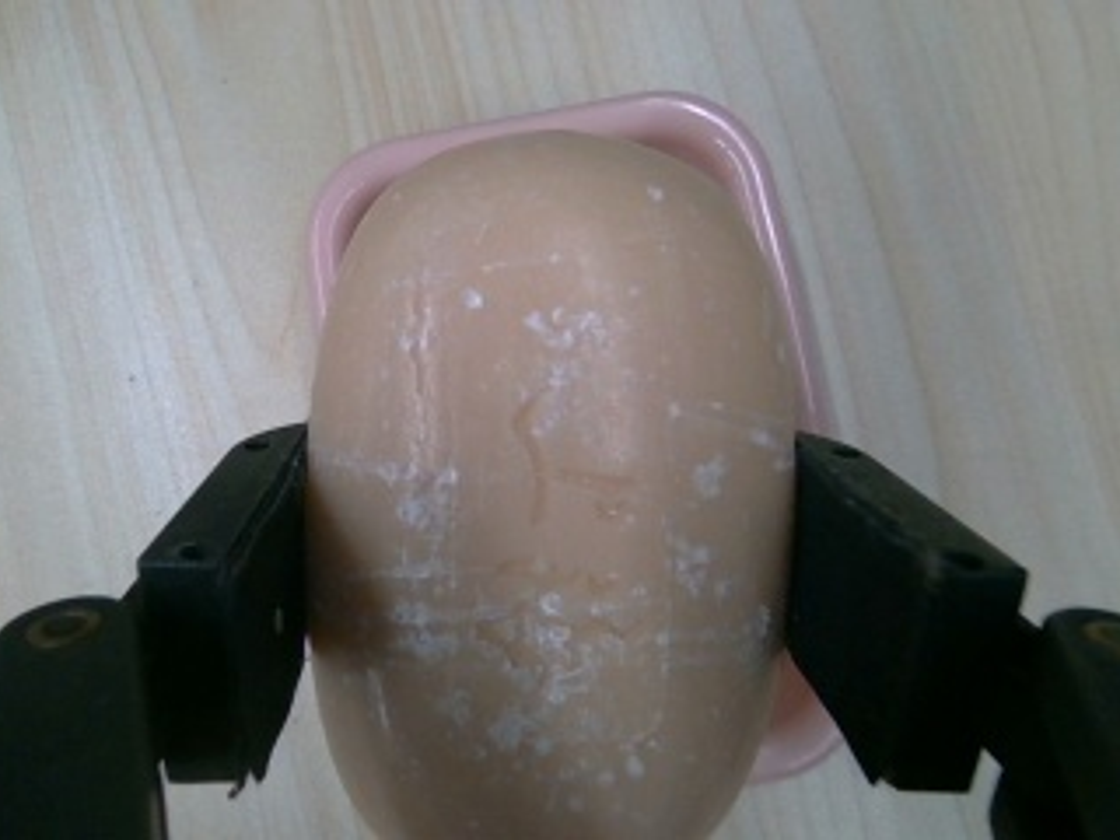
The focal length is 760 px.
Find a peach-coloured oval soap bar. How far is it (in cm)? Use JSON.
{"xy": [554, 407], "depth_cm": 7.2}
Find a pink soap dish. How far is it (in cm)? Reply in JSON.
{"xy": [680, 124], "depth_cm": 13.2}
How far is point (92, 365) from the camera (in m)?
0.169
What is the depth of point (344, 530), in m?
0.078
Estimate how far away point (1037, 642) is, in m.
0.065
